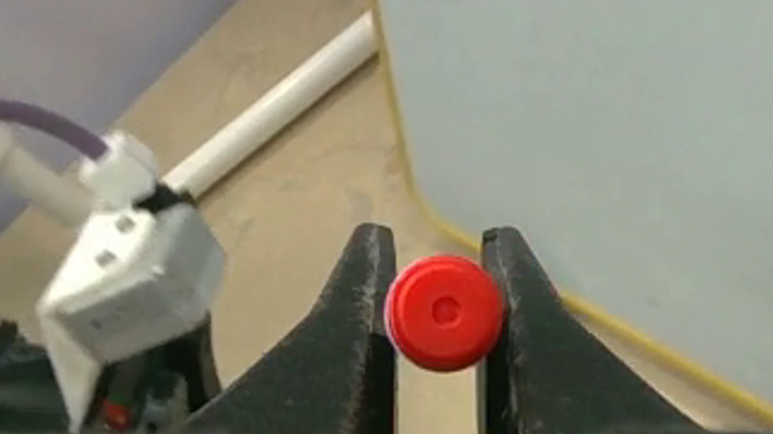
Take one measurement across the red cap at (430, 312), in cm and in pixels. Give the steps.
Actual size ≈ 1.2 cm
Endpoints: (385, 312), (502, 312)
Apparent size = 502 − 385 = 117 px
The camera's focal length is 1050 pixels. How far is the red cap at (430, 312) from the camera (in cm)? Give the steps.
Depth = focal length × actual size / apparent size = 1050 × 1.2 / 117 = 10.8 cm
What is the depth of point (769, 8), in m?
0.333
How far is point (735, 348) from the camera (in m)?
0.419
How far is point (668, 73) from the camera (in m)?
0.381
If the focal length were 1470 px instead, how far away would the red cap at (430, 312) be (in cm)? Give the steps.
Depth = focal length × actual size / apparent size = 1470 × 1.2 / 117 = 15.1 cm
